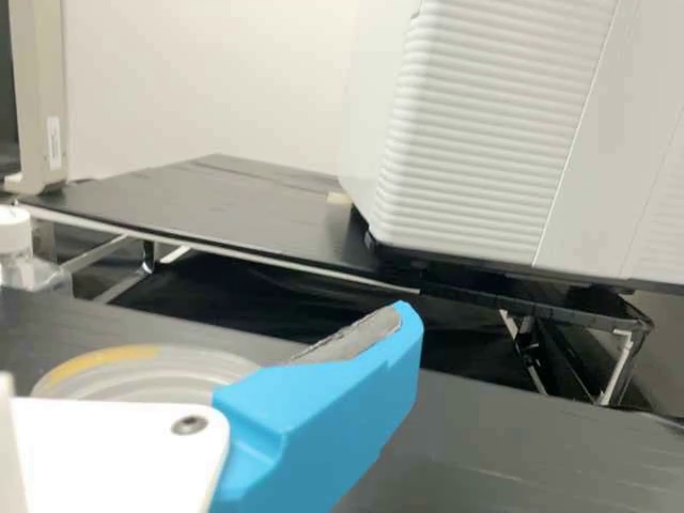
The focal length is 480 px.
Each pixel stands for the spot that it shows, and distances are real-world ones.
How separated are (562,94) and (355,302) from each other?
22.36 inches

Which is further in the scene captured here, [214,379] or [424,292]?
[424,292]

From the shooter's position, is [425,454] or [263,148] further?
[263,148]

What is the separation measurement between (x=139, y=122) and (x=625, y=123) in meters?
1.122

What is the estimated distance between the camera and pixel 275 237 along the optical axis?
508 mm

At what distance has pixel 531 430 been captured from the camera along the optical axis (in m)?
0.240

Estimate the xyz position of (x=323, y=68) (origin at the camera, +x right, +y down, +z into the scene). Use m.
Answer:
(-0.043, -0.425, 1.099)

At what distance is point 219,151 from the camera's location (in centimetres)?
119.0

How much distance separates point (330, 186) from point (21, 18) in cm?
58.2

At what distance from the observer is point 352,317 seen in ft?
2.621

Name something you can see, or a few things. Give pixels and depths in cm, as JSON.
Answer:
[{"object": "dish", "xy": [112, 383], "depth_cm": 20.4}]

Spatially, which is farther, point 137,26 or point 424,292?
point 137,26

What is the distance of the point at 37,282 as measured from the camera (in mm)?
425

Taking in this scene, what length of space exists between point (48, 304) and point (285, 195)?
512 mm

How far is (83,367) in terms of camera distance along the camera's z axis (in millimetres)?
204

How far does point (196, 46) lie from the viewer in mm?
1119

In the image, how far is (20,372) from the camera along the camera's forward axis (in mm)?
222

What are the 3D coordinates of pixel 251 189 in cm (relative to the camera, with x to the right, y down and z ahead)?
(-14.4, -10.5, 76.7)
